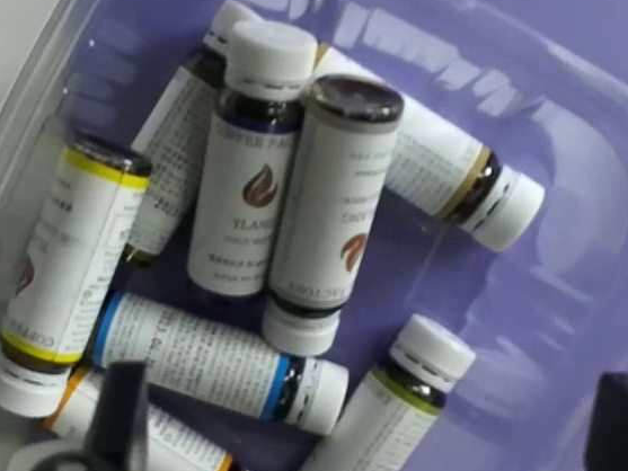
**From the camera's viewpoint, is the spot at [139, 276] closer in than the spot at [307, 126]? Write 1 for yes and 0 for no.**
0

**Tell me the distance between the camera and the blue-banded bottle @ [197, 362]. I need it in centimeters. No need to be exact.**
24 centimetres

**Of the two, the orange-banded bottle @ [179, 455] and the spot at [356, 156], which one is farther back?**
The orange-banded bottle @ [179, 455]

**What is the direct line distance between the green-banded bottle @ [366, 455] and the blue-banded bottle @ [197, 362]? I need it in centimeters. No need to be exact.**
6 centimetres

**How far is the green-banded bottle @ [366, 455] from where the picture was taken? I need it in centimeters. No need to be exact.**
24 centimetres

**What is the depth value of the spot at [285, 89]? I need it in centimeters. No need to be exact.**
21 centimetres

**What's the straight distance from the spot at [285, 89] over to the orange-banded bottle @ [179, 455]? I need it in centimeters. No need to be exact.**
11 centimetres

